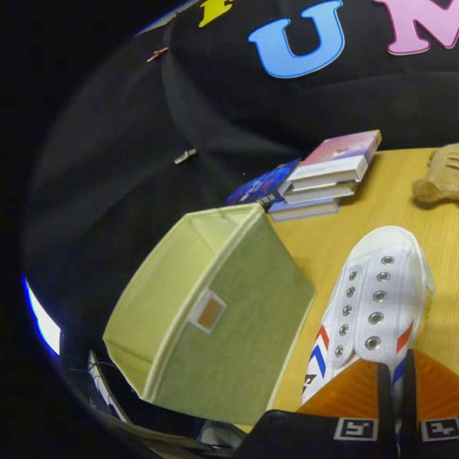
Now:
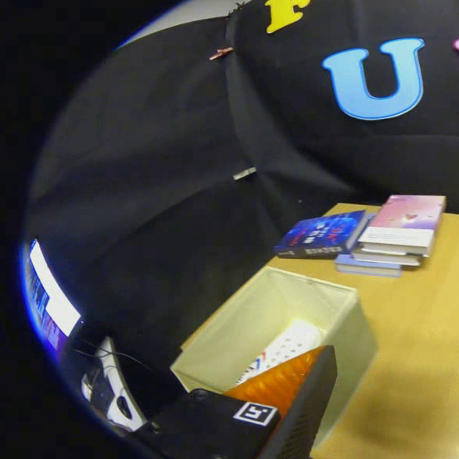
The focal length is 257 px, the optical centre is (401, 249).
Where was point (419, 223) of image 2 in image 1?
[349, 153]
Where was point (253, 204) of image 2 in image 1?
[199, 185]
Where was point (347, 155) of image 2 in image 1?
[280, 116]
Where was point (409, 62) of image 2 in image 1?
[329, 20]
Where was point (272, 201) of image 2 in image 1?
[214, 177]
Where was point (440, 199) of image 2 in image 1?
[374, 133]
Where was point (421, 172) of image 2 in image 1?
[355, 117]
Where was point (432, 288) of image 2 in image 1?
[371, 217]
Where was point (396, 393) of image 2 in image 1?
hidden
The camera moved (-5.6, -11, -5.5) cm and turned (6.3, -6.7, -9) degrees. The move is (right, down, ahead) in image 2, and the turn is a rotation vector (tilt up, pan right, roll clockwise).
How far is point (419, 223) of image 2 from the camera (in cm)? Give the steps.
Match in image 1: (349, 153)
Lens distortion: too large to triangulate
Depth by eye ≈ 57.1 cm
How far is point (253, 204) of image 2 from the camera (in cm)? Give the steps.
Match in image 1: (199, 185)
Lens distortion: too large to triangulate
Depth by eye ≈ 97.2 cm
